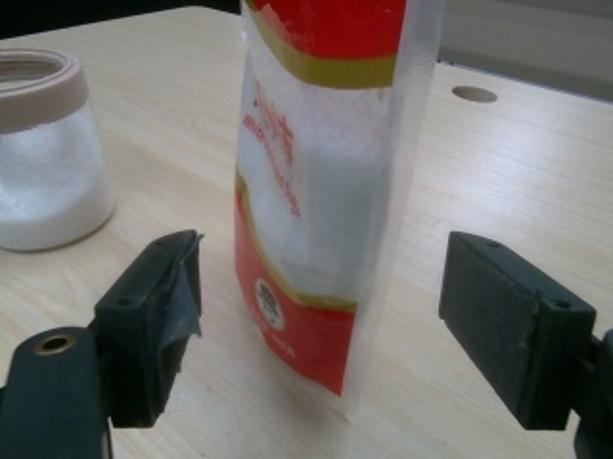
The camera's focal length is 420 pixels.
Q1. Can you tell how far the pouch at 309,192 is from the camera? No need to be exact. Answer in a sentence.
A1. The pouch at 309,192 sits 12 cm from the camera.

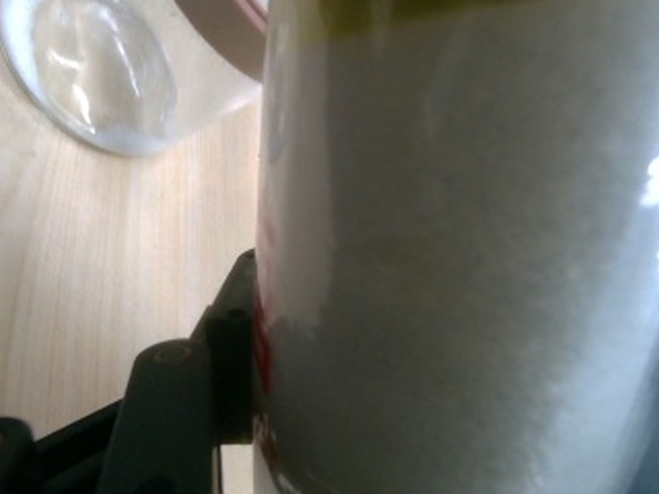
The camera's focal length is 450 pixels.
Q2. Can you tell how far the spot at 229,60 is from the camera? No need to be exact. Answer in a sentence.
A2. The spot at 229,60 sits 14 cm from the camera.

